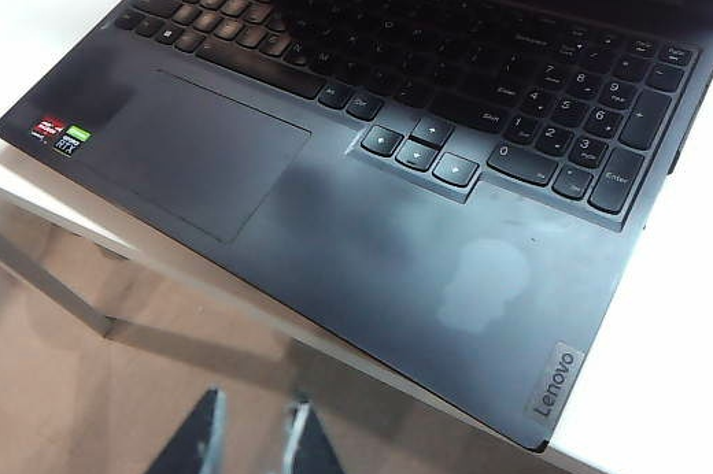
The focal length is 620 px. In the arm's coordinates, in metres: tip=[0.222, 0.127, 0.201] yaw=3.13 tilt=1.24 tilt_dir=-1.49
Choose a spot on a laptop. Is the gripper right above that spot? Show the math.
Laptop: at (385, 233)
Spot straight below the gripper: below the image
Gap right in the image ≈ 0.002 m
Gap up in the image ≈ 0.121 m
Image right, in the arm's axes = (cos(yaw), sin(yaw)) = (cos(3.13), sin(3.13)) = (-1.000, 0.012)
Image up, in the arm's axes = (-sin(yaw), cos(yaw)) = (-0.012, -1.000)
Move = gap right * image right + gap up * image up = 0.002 * (-1.000, 0.012) + 0.121 * (-0.012, -1.000) = (-0.003, -0.121) m
New position = tip + move = (0.222, 0.127) + (-0.003, -0.121) = (0.219, 0.006) m
Distance to move = sqrt((-0.003)^2 + (-0.121)^2) = 0.121 m
Lined up (within 0.02 m)? 0.121 >= 0.02, so no
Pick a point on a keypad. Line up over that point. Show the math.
Keypad: at (590, 115)
Spot straight below the gripper: below the image
Gap right in the image ≈ 0.104 m
Gap up in the image ≈ 0.174 m
Image right, in the arm's axes = (cos(yaw), sin(yaw)) = (cos(3.13), sin(3.13)) = (-1.000, 0.012)
Image up, in the arm's axes = (-sin(yaw), cos(yaw)) = (-0.012, -1.000)
Move = gap right * image right + gap up * image up = 0.104 * (-1.000, 0.012) + 0.174 * (-0.012, -1.000) = (-0.106, -0.173) m
New position = tip + move = (0.222, 0.127) + (-0.106, -0.173) = (0.116, -0.046) m
Distance to move = sqrt((-0.106)^2 + (-0.173)^2) = 0.203 m
Lined up before the move (within 0.02 m)? 0.203 >= 0.02, so no
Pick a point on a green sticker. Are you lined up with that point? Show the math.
Green sticker: at (70, 139)
Spot straight below the gripper: below the image
Gap right in the image ≈ -0.183 m
Gap up in the image ≈ 0.206 m
Image right, in the arm's axes = (cos(yaw), sin(yaw)) = (cos(3.13), sin(3.13)) = (-1.000, 0.012)
Image up, in the arm's axes = (-sin(yaw), cos(yaw)) = (-0.012, -1.000)
Move = gap right * image right + gap up * image up = -0.183 * (-1.000, 0.012) + 0.206 * (-0.012, -1.000) = (0.181, -0.208) m
New position = tip + move = (0.222, 0.127) + (0.181, -0.208) = (0.403, -0.081) m
Distance to move = sqrt(0.181^2 + (-0.208)^2) = 0.276 m
Lined up (within 0.02 m)? 0.276 >= 0.02, so no
